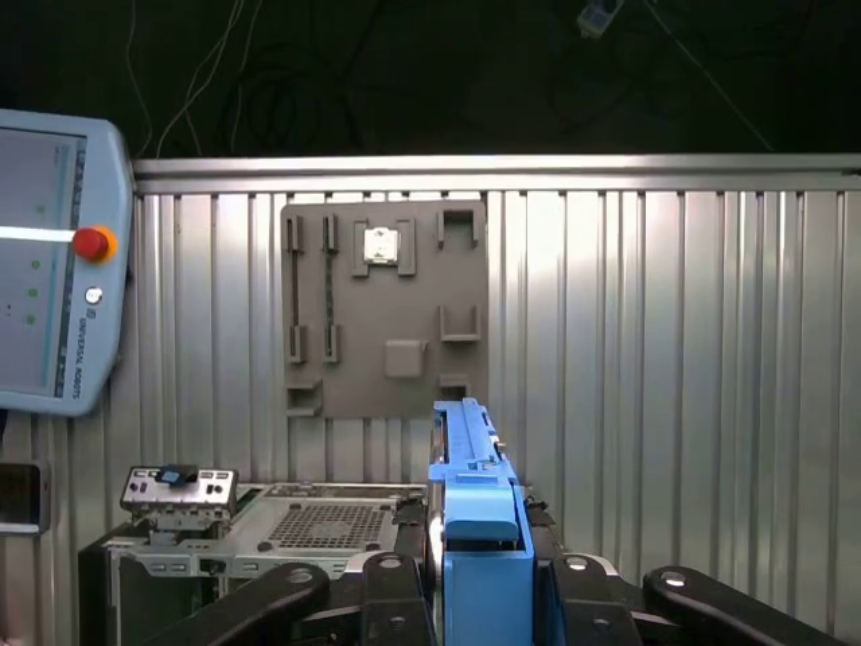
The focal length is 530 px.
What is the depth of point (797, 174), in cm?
53.1
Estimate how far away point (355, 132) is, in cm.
136.4
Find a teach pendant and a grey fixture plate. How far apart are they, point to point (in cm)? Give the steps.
Teach pendant: pixel (54, 269), depth ≈ 52.3 cm
Grey fixture plate: pixel (382, 311), depth ≈ 53.9 cm
Gap across the image ≈ 32.8 cm
Depth gap = 53.9 - 52.3 = 1.6 cm
Total distance = sqrt(gap across the image^2 + depth gap^2) = sqrt(32.8^2 + 1.6^2) = 32.8 cm
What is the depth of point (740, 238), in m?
0.535
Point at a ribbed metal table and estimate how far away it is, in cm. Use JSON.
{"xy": [673, 349], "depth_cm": 53.9}
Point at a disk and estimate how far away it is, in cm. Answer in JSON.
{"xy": [472, 506], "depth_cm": 12.3}
